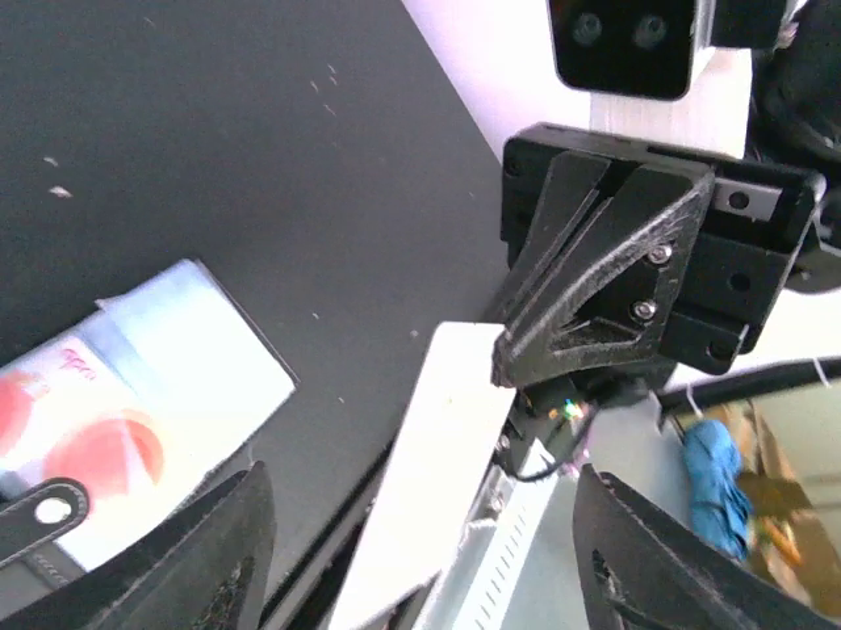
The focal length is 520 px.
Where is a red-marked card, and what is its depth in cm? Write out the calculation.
Location: (92, 425)
Endpoints: (65, 332), (194, 491)
Apparent span = √((194 - 65)² + (491 - 332)²) = 205 px
Real span ≈ 9.6 cm
Depth = focal length · real span / apparent span = 520 · 9.6 / 205 = 24.4 cm
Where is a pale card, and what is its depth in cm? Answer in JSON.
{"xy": [440, 435], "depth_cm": 12.6}
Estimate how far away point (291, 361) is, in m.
0.330
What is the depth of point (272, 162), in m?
0.377
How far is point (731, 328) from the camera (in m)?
0.169
